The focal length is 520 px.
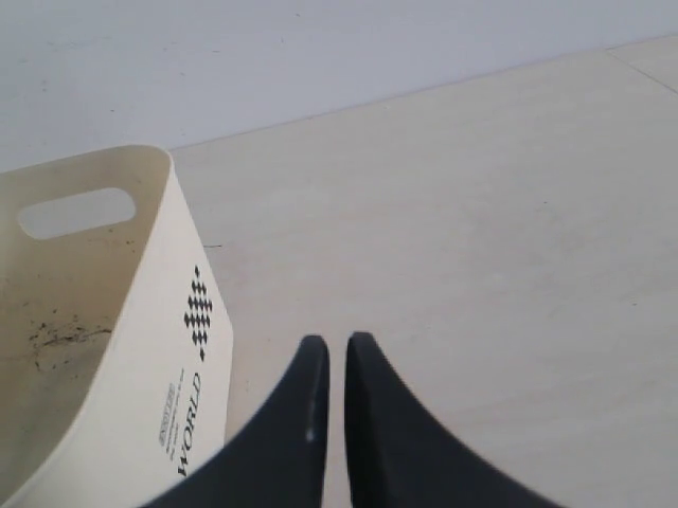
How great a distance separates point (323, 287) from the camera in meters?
0.404

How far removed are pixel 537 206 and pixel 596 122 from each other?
0.155 meters

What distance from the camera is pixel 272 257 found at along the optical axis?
17.59 inches

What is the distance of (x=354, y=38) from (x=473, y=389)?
449 millimetres

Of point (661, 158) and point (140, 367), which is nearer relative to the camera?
point (140, 367)

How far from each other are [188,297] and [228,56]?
16.43 inches

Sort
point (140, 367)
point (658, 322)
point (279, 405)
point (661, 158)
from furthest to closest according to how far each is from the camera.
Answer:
point (661, 158)
point (658, 322)
point (140, 367)
point (279, 405)

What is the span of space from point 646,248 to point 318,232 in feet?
0.828

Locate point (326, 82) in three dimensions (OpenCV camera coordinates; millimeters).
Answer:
(-13, -184, 643)

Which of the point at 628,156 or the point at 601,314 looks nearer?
the point at 601,314

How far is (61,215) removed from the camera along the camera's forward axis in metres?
0.581

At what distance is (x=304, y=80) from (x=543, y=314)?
1.376 feet

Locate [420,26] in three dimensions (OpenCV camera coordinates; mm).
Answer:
(97, -240, 617)

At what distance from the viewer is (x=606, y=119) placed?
1.714 ft

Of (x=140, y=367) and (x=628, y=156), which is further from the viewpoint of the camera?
(x=628, y=156)

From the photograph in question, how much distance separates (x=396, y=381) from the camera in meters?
0.094

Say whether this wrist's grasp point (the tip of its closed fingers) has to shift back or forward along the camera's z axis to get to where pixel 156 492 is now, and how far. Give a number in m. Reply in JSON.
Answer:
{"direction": "forward", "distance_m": 0.078}

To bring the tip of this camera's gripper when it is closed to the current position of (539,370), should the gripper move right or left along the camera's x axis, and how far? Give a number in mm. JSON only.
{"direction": "right", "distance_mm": 119}

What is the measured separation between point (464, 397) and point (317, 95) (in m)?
0.450

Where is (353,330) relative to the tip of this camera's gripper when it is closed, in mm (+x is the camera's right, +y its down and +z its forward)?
(12, 37, 242)

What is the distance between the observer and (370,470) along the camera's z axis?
0.073 m

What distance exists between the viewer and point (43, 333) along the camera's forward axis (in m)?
0.388

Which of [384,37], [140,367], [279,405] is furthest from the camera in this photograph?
[384,37]

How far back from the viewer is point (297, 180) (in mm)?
545

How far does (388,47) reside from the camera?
0.627 metres

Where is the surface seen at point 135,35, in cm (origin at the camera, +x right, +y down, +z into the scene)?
(-22.6, -22.0, 59.0)

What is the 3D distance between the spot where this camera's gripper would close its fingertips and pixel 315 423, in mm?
40
